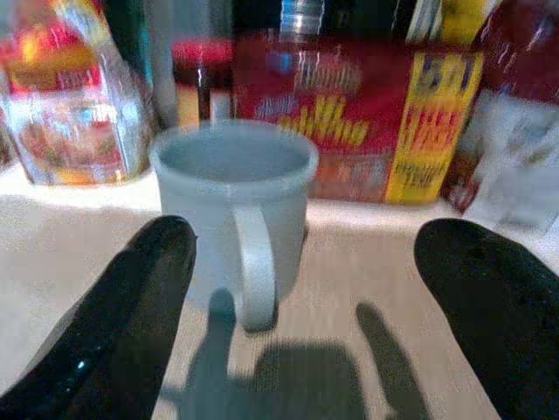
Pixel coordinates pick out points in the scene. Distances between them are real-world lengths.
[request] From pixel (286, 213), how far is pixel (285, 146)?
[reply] My estimate is 0.046 metres.
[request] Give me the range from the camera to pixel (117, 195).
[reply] Looks like 0.282 metres.
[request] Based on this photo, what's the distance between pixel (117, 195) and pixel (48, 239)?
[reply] About 0.064 metres.
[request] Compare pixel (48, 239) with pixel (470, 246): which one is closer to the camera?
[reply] Looks like pixel (470, 246).
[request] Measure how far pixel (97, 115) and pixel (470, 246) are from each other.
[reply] Approximately 0.273 metres.
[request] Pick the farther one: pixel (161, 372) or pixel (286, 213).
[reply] Pixel (286, 213) is more distant.
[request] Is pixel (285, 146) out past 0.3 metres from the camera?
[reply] No.
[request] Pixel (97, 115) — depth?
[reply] Close to 0.268 metres.
